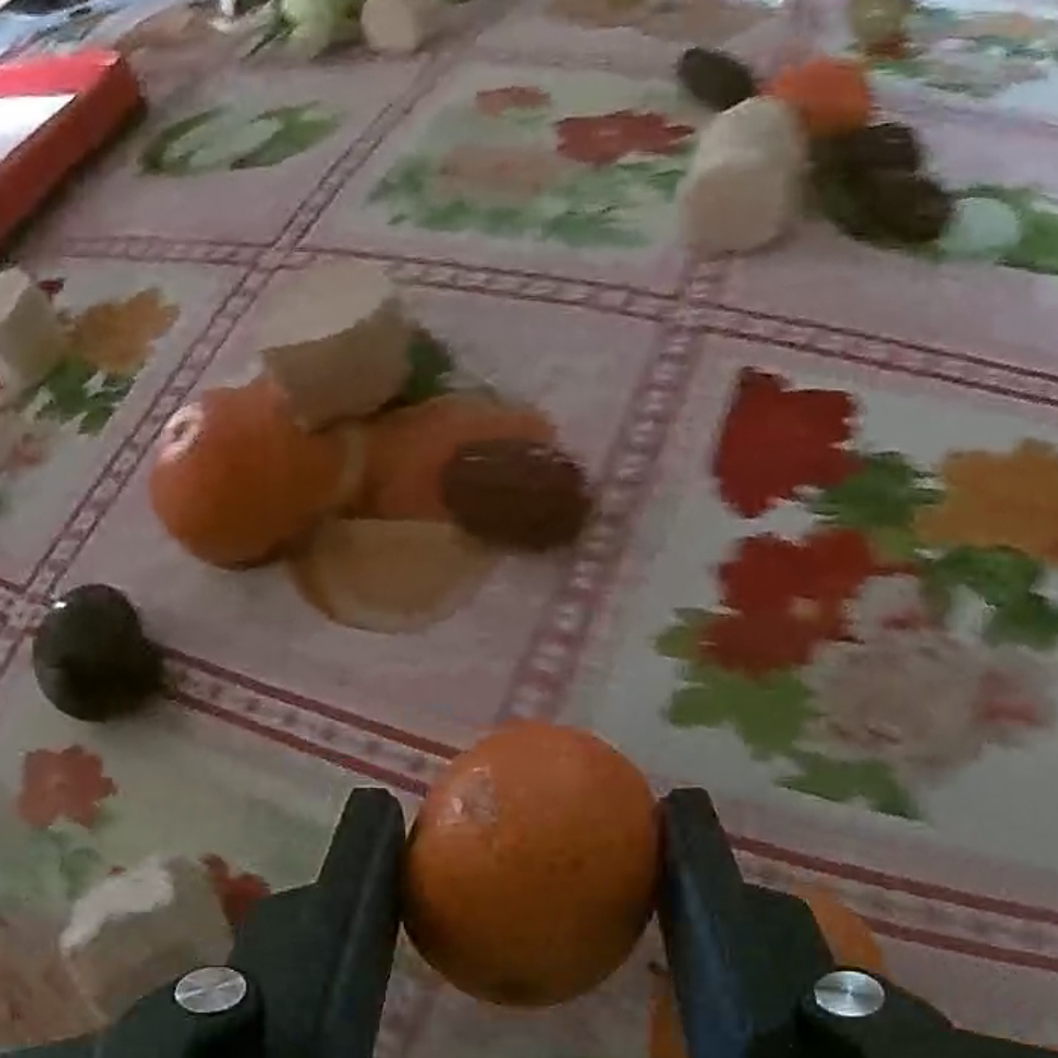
After applying np.flipud to the image, which would appear lower, the lone dark fruit @ (97, 650) or the dark round fruit @ (519, 491)?
a. the lone dark fruit
b. the dark round fruit
b. the dark round fruit
Counting pixel columns from the left edge, does the lone dark fruit @ (97, 650) come after the middle column?
a. no
b. yes
a. no
With y pointing up, when moving the mouse from the lone dark fruit @ (97, 650) to the dark round fruit @ (519, 491), is the vertical offset negative or positive?
a. positive
b. negative
a. positive
